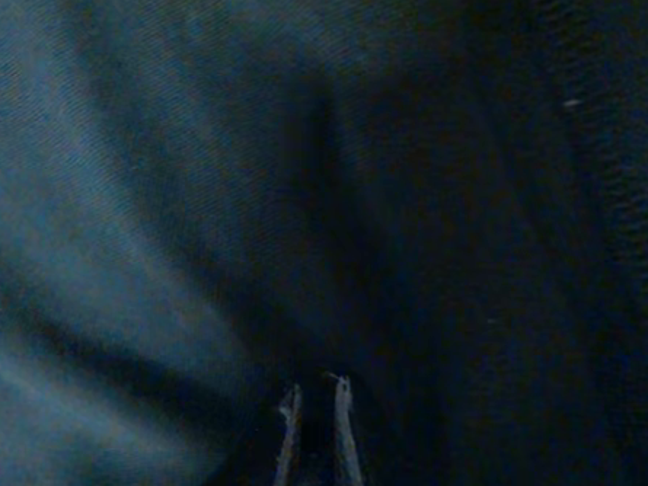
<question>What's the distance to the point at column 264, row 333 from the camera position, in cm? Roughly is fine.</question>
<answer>10 cm</answer>
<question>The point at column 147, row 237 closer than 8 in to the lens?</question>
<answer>Yes</answer>
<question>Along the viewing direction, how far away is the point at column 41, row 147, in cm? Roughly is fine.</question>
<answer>11 cm</answer>
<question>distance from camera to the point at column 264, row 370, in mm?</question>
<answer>104 mm</answer>
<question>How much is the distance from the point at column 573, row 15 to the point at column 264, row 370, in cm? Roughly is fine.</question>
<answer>9 cm</answer>
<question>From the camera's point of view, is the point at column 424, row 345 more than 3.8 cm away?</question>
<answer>Yes</answer>
